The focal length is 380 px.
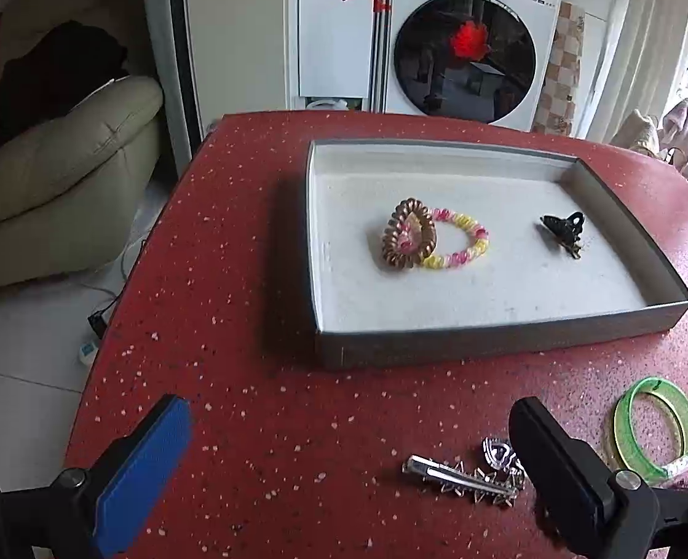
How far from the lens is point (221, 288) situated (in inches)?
9.82

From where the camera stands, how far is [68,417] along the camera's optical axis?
687mm

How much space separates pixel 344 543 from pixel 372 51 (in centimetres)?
107.2

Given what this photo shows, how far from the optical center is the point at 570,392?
0.194 meters

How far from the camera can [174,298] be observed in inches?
9.52

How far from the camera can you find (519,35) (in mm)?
967

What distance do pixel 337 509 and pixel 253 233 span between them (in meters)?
0.208

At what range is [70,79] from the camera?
0.749 m

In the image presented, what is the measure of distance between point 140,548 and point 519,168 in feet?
1.416

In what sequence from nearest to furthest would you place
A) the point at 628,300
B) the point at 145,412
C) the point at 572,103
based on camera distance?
the point at 145,412 < the point at 628,300 < the point at 572,103

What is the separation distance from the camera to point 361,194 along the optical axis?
321 millimetres

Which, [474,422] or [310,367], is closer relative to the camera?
[474,422]

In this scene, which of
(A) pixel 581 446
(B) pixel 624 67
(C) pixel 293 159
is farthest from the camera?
(B) pixel 624 67

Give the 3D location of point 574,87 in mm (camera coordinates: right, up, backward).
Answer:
(873, 738, -1115)

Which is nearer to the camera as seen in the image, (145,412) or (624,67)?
(145,412)

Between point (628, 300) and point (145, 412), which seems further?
point (628, 300)

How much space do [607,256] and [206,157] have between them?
16.08 inches

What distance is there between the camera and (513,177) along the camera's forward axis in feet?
1.165

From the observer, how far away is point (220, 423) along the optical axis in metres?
0.182

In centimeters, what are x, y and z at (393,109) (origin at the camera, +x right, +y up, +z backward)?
(16.7, 58.2, -120.2)

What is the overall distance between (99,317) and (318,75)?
39.47 inches

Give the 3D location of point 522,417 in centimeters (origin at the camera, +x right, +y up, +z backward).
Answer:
(5.0, -3.8, -9.3)

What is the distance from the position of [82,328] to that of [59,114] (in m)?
0.588
